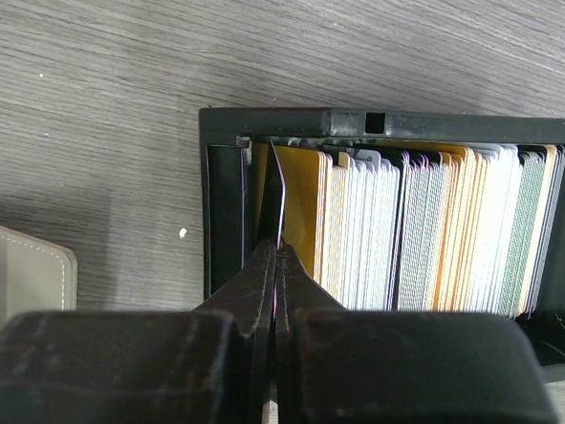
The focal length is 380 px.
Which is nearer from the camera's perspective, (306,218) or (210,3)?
(306,218)

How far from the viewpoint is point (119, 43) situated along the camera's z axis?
16.8cm

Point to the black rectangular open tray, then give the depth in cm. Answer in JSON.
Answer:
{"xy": [299, 121], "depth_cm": 12.2}

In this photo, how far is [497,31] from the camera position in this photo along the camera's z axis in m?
0.208

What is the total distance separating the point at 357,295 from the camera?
16.3 cm

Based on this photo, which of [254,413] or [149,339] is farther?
[254,413]

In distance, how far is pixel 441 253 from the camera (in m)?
0.169

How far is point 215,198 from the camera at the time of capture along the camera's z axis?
0.503 feet

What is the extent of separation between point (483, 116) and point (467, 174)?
1.37 inches

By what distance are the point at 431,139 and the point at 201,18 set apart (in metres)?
0.120

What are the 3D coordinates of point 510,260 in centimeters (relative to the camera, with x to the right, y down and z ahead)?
(11.1, 2.3, 18.1)

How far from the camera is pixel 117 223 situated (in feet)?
0.615

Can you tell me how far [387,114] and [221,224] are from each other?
7.8 centimetres

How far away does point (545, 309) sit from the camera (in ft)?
0.622

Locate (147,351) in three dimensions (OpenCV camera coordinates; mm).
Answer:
(-12, 12, 33)

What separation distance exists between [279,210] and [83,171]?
0.335 ft

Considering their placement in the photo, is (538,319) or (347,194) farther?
(538,319)

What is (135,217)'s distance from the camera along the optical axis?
189 mm
